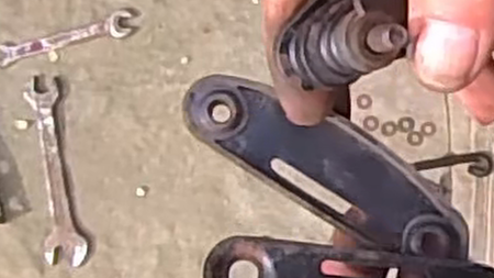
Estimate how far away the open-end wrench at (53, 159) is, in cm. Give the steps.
Edges: (47, 76), (72, 267)
Real span across the view ≈ 15.4 cm
Span in the image = √((72 - 47)² + (267 - 76)²) = 193 px
Focal length ≈ 870 px
Depth = focal length · real span / span in the image = 870 · 15.4 / 193 = 69.4 cm
